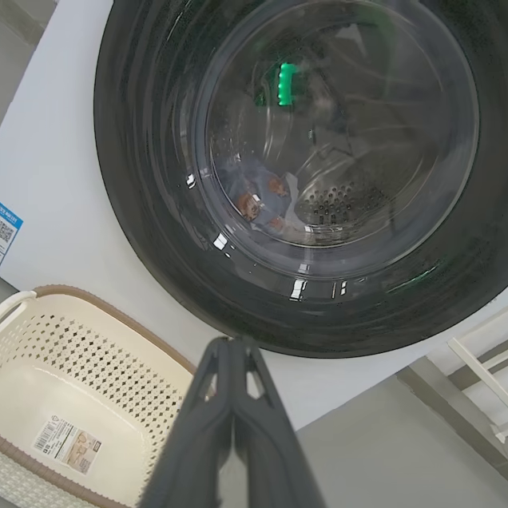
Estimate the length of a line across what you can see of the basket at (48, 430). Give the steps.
Real size ≈ 23.7 cm
Edge pixels: (16, 504), (104, 302)
Size in the image = √((104 - 16)² + (504 - 302)²) = 220 px
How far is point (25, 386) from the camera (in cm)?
50.9
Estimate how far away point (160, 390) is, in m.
0.56
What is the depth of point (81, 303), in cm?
50.0
